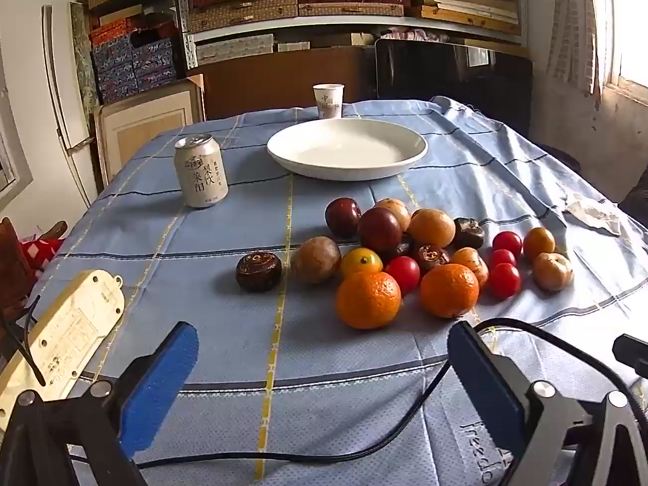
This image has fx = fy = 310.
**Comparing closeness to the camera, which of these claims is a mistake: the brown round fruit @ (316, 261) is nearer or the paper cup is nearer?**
The paper cup is nearer

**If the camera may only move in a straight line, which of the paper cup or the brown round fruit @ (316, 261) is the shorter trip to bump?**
The brown round fruit

